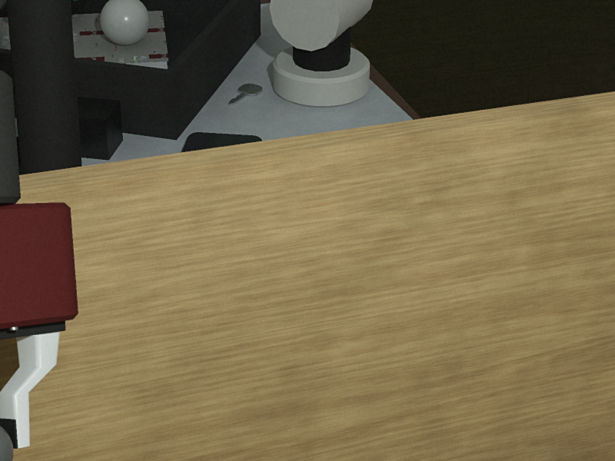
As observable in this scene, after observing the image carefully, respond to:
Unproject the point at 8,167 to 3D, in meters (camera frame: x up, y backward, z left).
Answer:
(0.031, -0.573, 0.148)

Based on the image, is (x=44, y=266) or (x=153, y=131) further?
(x=153, y=131)

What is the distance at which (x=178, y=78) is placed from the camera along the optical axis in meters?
1.18

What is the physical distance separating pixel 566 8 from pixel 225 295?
312.2cm

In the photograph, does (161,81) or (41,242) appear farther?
(161,81)

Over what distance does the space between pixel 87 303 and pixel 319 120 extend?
1.830ft

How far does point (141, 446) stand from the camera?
2.666 ft

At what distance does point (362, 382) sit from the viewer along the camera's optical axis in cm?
84.9

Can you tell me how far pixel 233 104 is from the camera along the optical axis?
1274mm

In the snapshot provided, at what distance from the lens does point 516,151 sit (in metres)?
0.79

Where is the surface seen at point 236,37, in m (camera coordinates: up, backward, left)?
(0.227, -1.352, 0.083)

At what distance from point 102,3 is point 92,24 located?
0.09m

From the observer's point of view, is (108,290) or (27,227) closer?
(27,227)

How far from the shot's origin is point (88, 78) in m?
1.19

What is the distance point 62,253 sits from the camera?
605mm

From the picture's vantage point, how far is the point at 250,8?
1.39 metres

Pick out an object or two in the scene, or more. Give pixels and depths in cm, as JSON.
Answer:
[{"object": "key", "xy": [246, 91], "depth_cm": 129.8}]

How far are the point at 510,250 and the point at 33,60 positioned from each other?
371 millimetres
